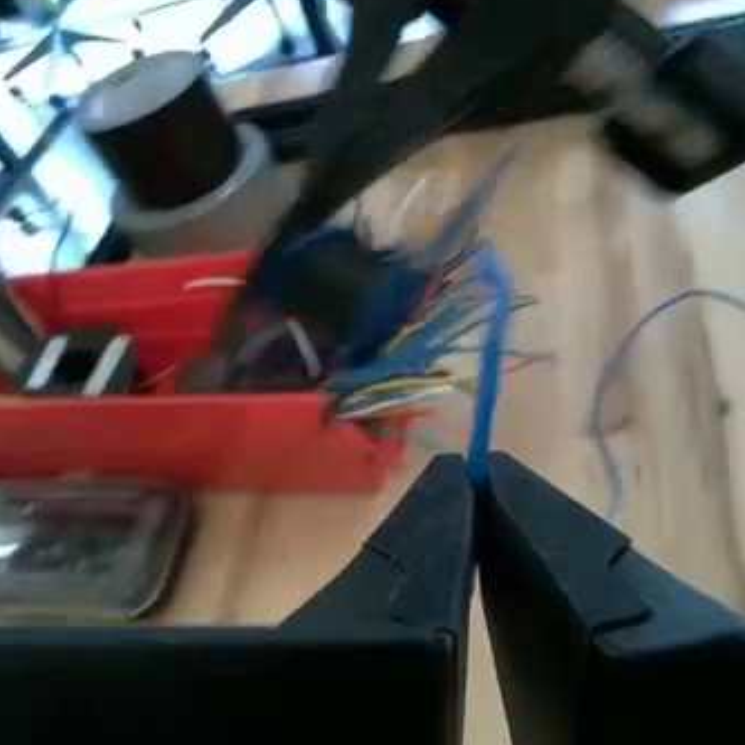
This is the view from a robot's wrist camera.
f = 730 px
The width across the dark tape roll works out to 9.2cm.
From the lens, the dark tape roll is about 50.4cm away.
